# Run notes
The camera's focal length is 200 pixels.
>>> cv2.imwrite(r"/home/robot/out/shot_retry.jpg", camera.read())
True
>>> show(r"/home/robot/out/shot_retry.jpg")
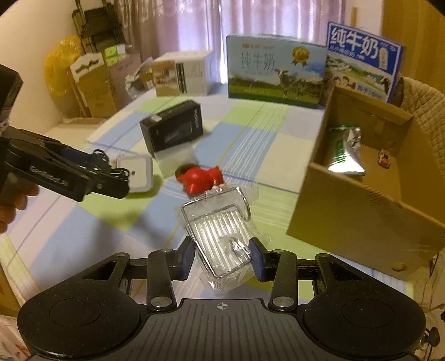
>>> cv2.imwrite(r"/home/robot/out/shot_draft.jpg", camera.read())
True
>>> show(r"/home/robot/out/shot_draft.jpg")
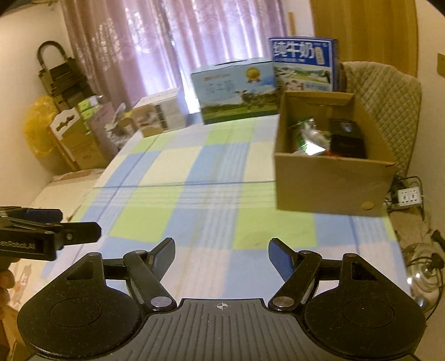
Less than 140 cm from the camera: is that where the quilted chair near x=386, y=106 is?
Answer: yes
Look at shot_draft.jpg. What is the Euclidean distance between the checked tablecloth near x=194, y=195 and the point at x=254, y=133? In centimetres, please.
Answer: 29.2 cm
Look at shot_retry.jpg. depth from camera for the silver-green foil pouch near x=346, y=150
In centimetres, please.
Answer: 34.5 cm
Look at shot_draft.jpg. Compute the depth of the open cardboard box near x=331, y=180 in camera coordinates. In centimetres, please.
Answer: 30.7 cm
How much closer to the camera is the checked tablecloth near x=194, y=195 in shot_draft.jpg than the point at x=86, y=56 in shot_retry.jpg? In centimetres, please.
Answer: 56.3 cm
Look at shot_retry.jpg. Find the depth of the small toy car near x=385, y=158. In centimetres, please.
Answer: 36.9 cm
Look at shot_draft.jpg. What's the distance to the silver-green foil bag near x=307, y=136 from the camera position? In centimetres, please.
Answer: 48.9 cm
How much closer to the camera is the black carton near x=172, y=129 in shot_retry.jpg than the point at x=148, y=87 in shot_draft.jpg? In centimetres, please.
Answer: 116.7 cm
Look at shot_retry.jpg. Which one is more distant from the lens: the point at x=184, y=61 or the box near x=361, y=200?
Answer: the point at x=184, y=61
